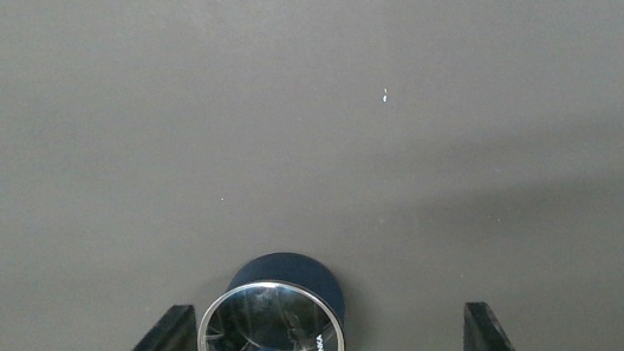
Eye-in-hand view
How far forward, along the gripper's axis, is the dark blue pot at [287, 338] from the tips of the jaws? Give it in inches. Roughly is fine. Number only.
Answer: 14
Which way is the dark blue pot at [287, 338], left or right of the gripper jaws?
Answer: left
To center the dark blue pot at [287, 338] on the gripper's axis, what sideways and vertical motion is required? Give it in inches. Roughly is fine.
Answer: 3 left and 7 down
